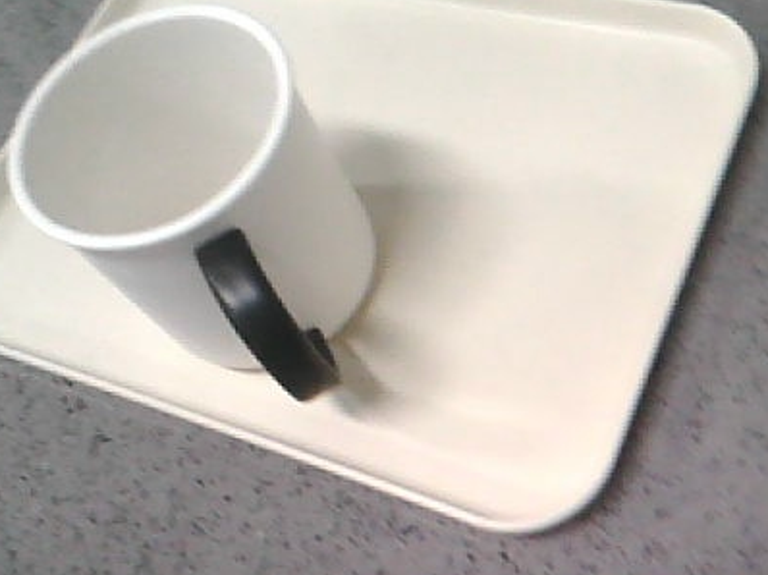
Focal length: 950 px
Which way should a virtual pan shift the view, right or left, so that the white cylindrical mug at (170, 153) drifts toward the centre?
[A] left [B] right
Answer:
A
To keep the white cylindrical mug at (170, 153) in the shot while discarding one half, right or left, which half goes?
[A] right [B] left
Answer:
A
